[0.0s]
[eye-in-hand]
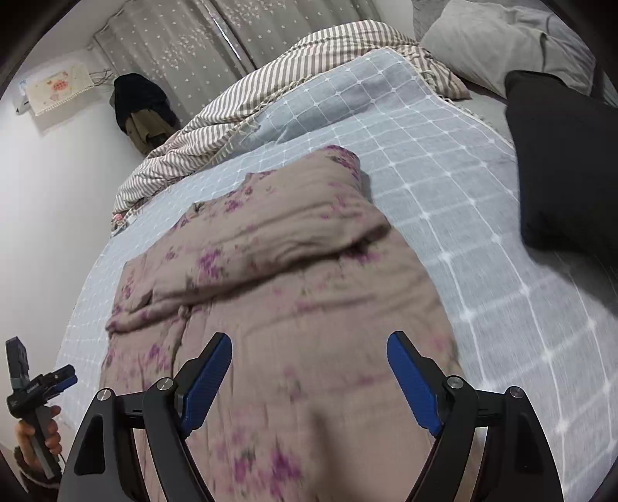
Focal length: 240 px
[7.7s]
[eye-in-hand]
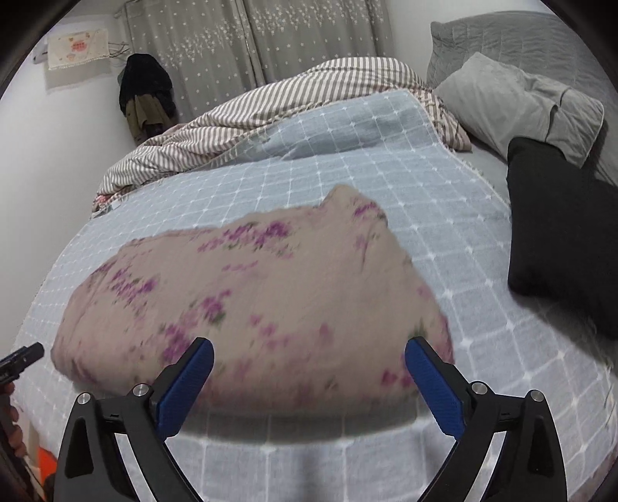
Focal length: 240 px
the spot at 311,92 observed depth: 64.9 centimeters.
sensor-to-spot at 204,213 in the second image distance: 52.8 centimeters.
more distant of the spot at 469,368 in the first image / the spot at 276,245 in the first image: The spot at 276,245 in the first image.
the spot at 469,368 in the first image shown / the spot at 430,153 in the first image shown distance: 34.2 centimeters.
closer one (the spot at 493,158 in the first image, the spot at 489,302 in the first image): The spot at 489,302 in the first image.
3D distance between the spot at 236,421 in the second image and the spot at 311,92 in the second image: 88.1 centimeters.
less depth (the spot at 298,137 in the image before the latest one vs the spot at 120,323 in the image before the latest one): The spot at 120,323 in the image before the latest one.
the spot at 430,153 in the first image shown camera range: 33.6 centimeters.
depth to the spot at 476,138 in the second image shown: 58.7 centimeters.
